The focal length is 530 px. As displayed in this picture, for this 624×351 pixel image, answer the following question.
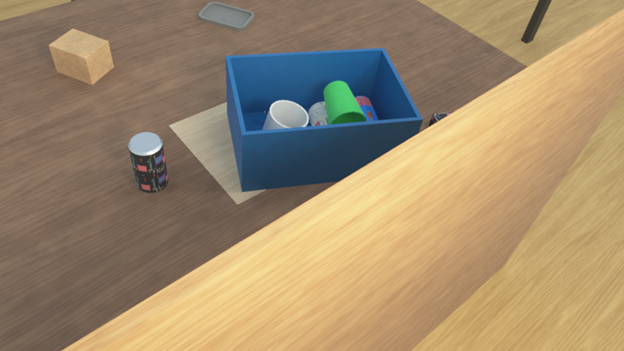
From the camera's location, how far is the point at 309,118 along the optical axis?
127.9 centimetres

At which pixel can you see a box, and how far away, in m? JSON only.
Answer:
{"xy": [81, 56], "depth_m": 1.272}

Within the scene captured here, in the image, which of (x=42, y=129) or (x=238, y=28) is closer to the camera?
(x=42, y=129)

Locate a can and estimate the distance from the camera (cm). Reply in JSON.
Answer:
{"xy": [148, 162], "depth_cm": 104.2}

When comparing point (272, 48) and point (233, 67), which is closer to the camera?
point (233, 67)

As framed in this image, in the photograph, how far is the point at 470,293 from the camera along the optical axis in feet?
6.227

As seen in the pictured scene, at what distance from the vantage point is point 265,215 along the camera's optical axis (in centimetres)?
110.5

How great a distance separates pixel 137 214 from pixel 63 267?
0.557 ft

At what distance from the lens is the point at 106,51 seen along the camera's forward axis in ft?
4.368

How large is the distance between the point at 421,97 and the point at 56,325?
101.8cm

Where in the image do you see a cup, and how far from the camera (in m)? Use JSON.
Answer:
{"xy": [341, 104], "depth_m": 1.147}

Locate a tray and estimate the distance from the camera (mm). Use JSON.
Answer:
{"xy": [226, 16], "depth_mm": 1596}

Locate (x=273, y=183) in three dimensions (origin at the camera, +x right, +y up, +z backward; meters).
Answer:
(-0.084, -0.017, -1.142)

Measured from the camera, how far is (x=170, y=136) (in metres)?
1.234

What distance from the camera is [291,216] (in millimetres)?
580

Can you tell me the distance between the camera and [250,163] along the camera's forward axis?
108.0 centimetres

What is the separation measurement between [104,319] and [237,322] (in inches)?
16.01

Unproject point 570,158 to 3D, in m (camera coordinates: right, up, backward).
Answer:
(0.751, 0.049, -1.527)

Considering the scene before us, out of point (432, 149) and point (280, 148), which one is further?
point (280, 148)

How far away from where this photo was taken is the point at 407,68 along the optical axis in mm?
1514

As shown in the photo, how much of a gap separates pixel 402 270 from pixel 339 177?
0.272 metres
